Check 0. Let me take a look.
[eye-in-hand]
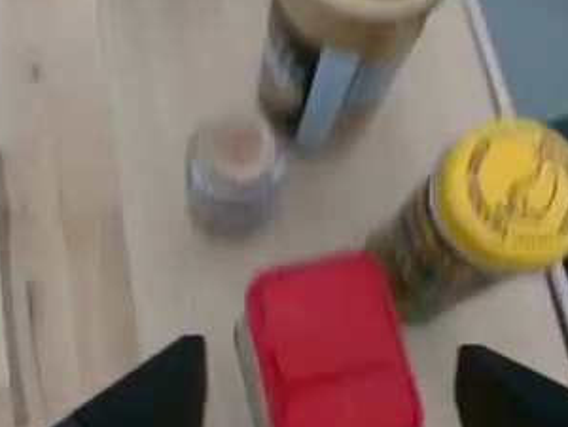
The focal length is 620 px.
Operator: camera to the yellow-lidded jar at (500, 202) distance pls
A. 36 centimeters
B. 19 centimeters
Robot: B. 19 centimeters
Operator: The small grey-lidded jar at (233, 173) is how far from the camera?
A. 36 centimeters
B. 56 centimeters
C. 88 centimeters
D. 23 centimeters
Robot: D. 23 centimeters
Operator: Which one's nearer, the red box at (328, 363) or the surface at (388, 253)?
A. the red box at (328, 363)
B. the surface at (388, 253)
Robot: A. the red box at (328, 363)
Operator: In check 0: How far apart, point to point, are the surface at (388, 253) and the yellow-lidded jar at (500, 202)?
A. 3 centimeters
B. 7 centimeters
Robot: B. 7 centimeters
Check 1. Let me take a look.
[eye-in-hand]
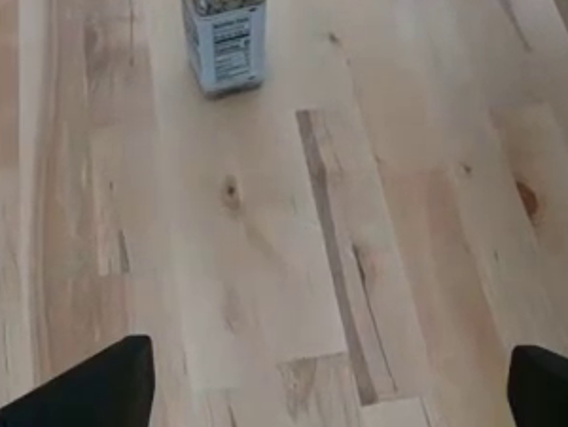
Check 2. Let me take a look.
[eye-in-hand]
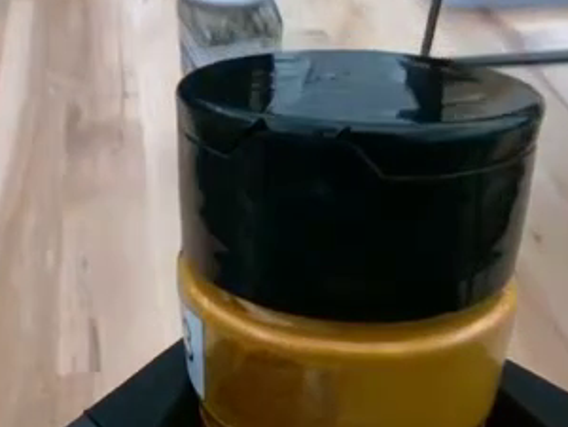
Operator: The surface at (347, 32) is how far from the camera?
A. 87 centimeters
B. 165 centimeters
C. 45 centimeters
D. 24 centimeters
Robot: C. 45 centimeters
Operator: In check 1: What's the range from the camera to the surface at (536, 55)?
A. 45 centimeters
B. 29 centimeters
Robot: A. 45 centimeters
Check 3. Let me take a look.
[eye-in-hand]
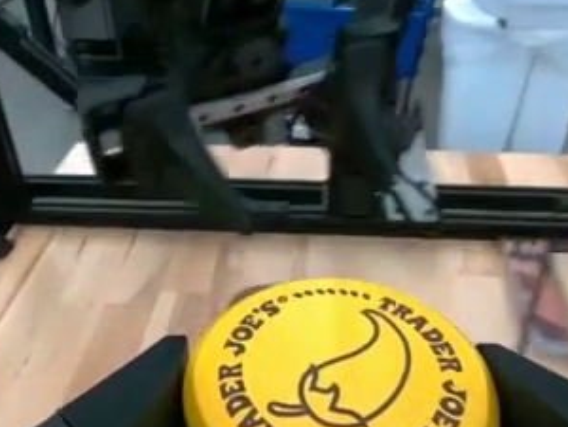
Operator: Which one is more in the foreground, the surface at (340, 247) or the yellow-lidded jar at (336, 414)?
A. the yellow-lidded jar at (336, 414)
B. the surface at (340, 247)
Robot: A. the yellow-lidded jar at (336, 414)
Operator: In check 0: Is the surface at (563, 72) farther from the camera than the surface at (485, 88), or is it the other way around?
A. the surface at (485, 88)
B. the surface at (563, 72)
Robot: B. the surface at (563, 72)
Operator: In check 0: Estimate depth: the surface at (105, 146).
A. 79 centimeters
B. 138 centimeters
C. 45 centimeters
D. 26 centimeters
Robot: C. 45 centimeters
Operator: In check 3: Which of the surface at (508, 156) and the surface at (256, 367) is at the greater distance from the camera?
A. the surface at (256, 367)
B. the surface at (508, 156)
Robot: B. the surface at (508, 156)
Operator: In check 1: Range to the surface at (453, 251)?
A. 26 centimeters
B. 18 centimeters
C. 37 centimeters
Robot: C. 37 centimeters
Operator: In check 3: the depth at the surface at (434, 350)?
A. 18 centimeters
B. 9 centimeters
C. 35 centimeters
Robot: B. 9 centimeters
